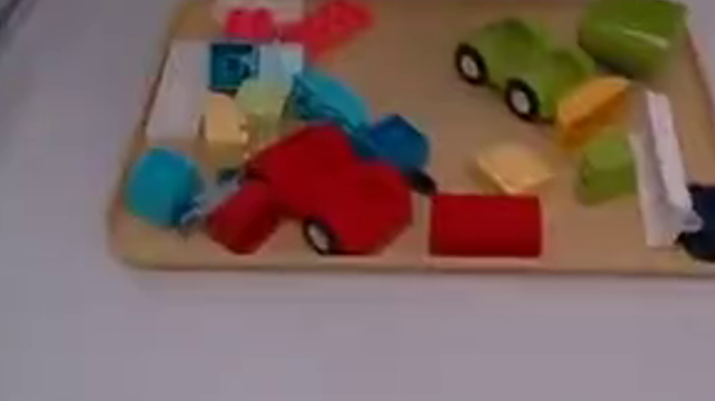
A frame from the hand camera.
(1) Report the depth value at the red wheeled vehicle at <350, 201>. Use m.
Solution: 0.550 metres
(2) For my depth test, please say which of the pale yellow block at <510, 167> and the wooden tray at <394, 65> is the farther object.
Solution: the wooden tray
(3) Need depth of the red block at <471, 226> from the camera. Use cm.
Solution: 55.1 centimetres
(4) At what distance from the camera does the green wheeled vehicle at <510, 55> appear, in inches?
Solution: 26.1 inches
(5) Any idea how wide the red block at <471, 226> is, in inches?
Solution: 1.4 inches
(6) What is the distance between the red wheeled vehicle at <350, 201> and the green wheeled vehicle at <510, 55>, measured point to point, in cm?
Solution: 17.3 centimetres
